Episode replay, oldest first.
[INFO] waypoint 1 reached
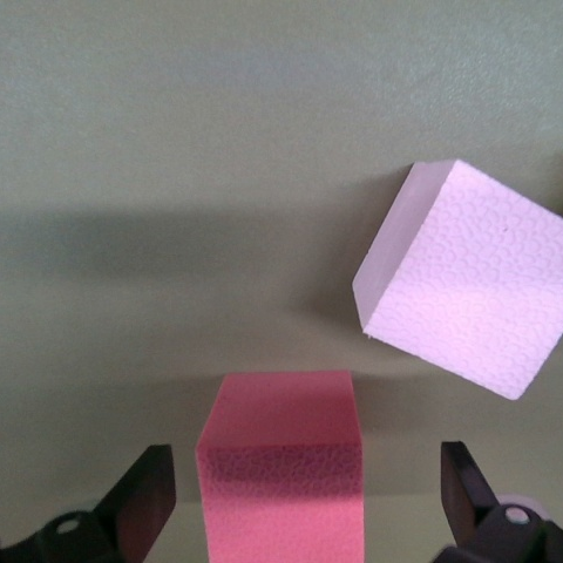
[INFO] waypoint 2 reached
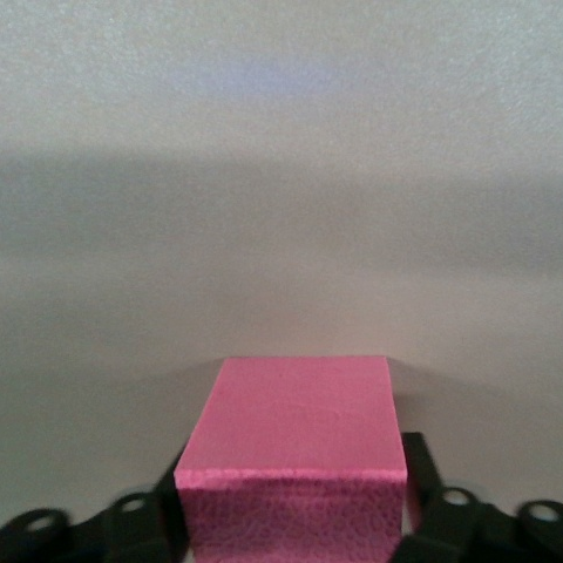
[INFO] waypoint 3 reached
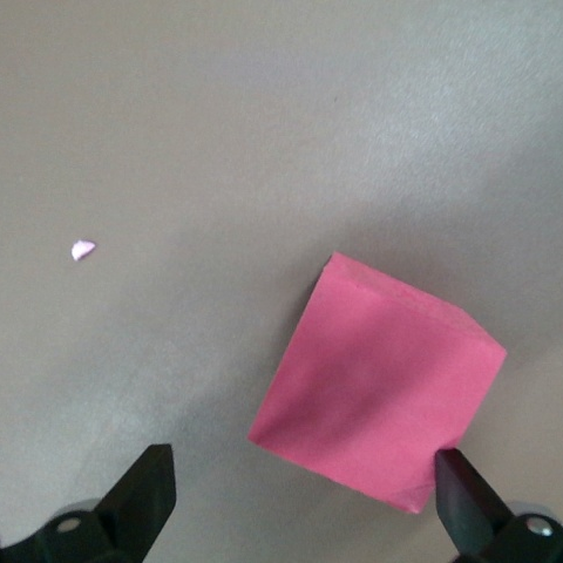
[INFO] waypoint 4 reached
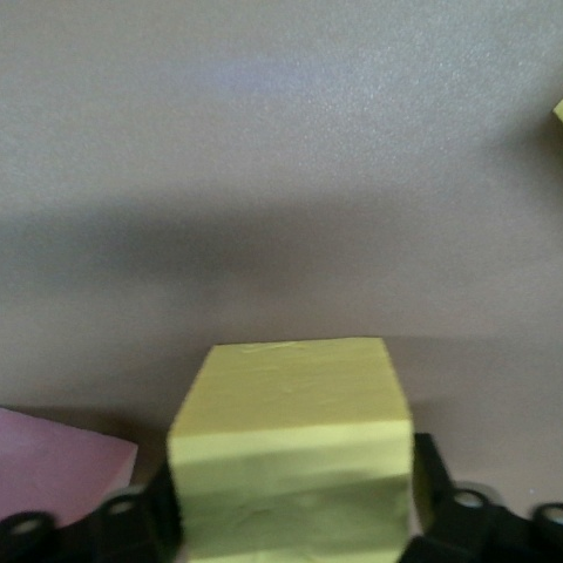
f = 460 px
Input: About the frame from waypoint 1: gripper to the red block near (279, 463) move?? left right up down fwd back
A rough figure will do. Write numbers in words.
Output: ten millimetres left, then four millimetres down, then four millimetres back
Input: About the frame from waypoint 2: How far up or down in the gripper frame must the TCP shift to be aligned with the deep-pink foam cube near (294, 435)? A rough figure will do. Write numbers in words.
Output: twenty-two millimetres up
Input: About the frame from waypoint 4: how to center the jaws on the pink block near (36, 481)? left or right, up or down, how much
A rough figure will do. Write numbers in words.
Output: ninety millimetres left, then five millimetres down
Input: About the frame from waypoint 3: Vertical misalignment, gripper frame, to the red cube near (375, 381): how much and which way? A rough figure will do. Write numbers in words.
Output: thirty-four millimetres up
